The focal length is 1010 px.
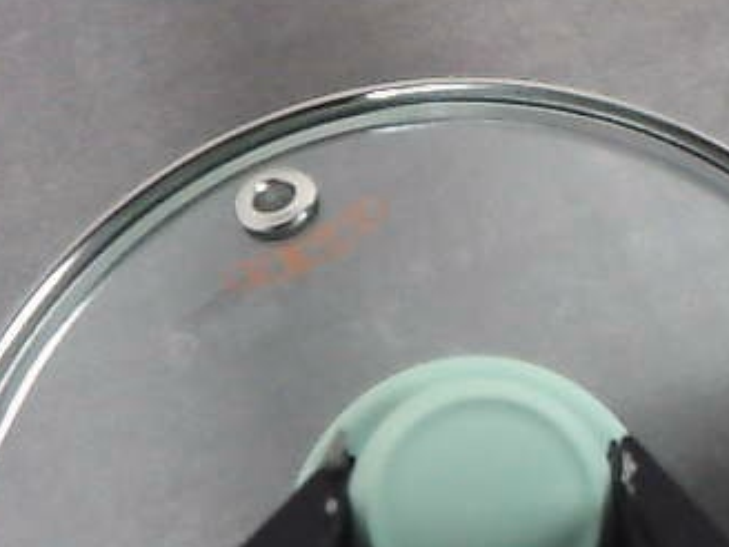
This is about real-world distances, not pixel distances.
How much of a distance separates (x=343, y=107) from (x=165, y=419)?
60 mm

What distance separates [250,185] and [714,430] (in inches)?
9.59

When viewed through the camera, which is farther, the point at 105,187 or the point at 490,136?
the point at 105,187

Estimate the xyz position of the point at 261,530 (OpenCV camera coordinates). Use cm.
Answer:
(-1.0, 2.5, 10.1)

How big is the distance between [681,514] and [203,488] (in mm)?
99

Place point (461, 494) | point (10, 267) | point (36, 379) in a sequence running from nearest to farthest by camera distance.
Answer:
1. point (461, 494)
2. point (36, 379)
3. point (10, 267)

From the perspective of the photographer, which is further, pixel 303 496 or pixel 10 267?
pixel 10 267

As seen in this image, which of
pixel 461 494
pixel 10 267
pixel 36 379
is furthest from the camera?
pixel 10 267

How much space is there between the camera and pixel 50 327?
0.167 metres

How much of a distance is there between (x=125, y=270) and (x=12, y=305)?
0.900 feet

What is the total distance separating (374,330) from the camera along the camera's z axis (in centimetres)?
17.9

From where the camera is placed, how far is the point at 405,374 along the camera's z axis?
122 millimetres

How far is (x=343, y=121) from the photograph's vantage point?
17.4cm

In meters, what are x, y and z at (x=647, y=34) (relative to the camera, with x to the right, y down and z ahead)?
(0.129, -0.109, 0.447)

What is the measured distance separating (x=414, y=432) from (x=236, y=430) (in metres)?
0.072

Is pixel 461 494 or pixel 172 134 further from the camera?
pixel 172 134

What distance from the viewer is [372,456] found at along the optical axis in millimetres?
110

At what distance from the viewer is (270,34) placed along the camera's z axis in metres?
0.464

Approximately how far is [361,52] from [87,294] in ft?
1.012

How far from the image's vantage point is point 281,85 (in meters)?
0.454

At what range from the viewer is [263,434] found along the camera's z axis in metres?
0.177

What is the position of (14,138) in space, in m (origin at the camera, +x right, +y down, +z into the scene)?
(-0.149, -0.058, 0.455)

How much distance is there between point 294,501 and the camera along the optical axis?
0.107 metres
